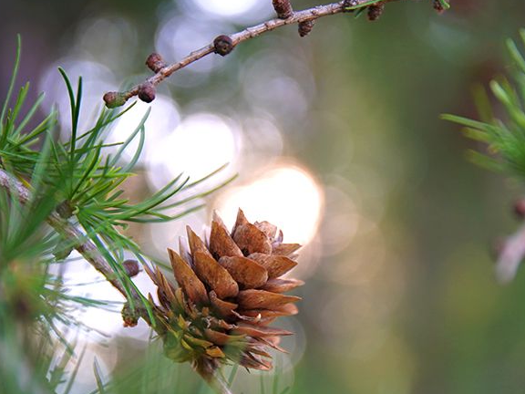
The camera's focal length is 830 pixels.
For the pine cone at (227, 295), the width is 2.5 cm.
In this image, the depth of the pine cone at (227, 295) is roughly 14.1 cm.
